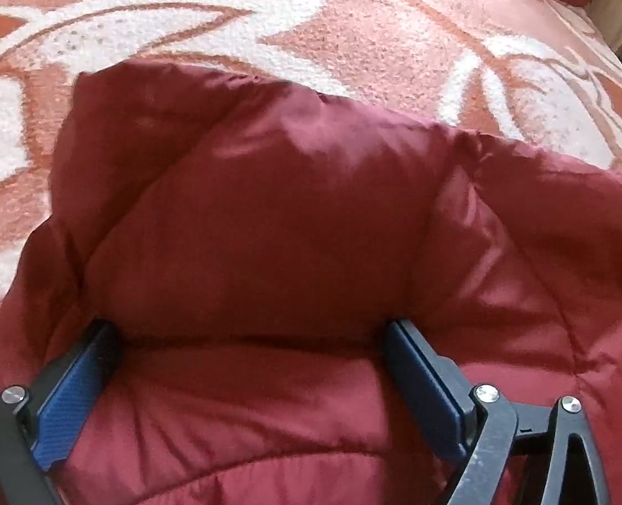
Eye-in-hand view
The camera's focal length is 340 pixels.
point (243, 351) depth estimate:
4.2 inches.
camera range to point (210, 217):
3.8 inches.
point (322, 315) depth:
4.4 inches.
